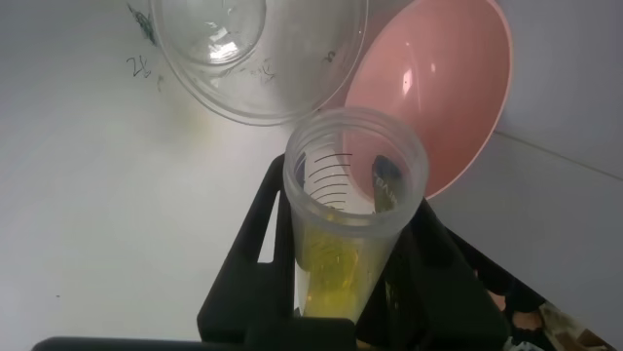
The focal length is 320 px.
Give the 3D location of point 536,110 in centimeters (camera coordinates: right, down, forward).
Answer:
(23.6, -7.1, 32.4)

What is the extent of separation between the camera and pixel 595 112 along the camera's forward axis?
0.899 ft

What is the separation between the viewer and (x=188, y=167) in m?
0.230

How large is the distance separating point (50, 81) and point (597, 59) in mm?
374

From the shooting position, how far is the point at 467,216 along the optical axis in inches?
25.05

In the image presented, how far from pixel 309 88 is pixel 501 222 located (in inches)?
18.38

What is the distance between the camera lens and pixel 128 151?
206 mm

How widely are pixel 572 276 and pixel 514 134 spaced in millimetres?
268

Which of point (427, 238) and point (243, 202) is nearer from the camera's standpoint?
point (427, 238)

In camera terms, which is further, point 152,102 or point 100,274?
point 100,274

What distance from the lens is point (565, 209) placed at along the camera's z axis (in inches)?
15.23

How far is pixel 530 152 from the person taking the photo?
373 mm

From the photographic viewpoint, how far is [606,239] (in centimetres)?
36.0

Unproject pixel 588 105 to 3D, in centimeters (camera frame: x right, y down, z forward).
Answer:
(24.5, -6.4, 27.5)

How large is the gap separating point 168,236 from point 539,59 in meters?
0.354

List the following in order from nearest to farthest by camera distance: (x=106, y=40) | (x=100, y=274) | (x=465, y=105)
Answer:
(x=106, y=40), (x=100, y=274), (x=465, y=105)

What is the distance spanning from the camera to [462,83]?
0.255 metres

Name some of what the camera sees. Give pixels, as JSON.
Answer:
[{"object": "beaker", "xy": [195, 79]}]
